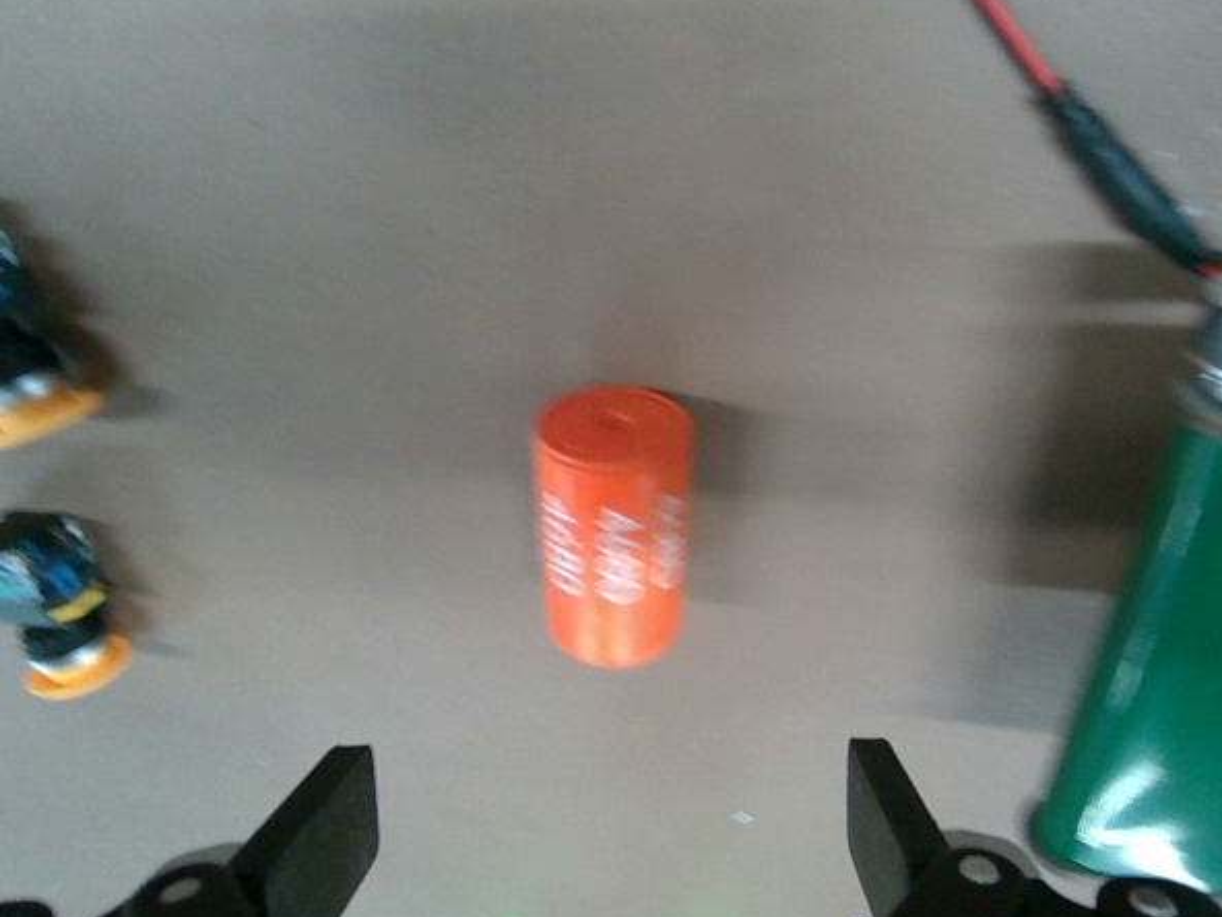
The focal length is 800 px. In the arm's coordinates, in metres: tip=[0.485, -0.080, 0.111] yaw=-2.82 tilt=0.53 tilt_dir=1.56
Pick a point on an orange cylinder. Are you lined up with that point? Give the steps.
Orange cylinder: pixel (614, 523)
Spot straight below the gripper: (689, 490)
Offset right in the image ≈ -0.019 m
Offset up in the image ≈ 0.000 m
Image right, in the arm's axes = (cos(yaw), sin(yaw)) = (cos(-2.82), sin(-2.82)) = (-0.949, -0.316)
Image up, in the arm's axes = (-sin(yaw), cos(yaw)) = (0.316, -0.949)
Move = offset right × image right + offset up × image up = -0.019 × (-0.949, -0.316) + 0.000 × (0.316, -0.949) = (0.018, 0.006) m
Goal = tip + move = (0.485, -0.080) + (0.018, 0.006) = (0.503, -0.074) m
Length of the move = √(0.018² + 0.006²) = 0.019 m
Lined up (within 0.02 m)? 0.019 < 0.02, so yes
